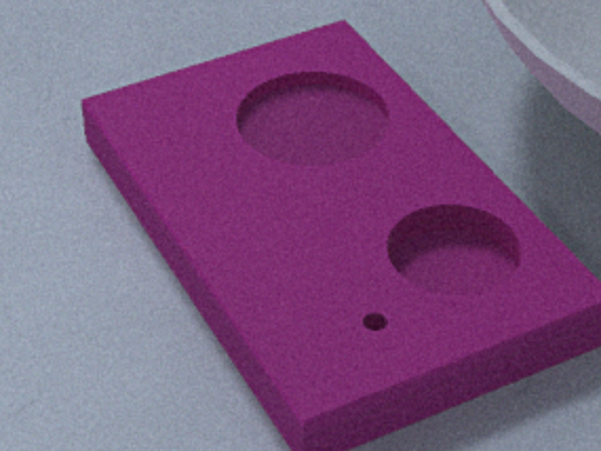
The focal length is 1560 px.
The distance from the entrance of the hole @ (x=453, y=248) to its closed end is 0.007 m.
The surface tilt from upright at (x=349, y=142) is 90 deg.
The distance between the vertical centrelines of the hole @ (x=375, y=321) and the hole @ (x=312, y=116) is 0.062 m.
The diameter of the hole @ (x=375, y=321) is 0.005 m.
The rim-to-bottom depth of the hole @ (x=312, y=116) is 0.004 m.
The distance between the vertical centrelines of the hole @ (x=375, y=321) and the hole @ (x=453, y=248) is 0.025 m.
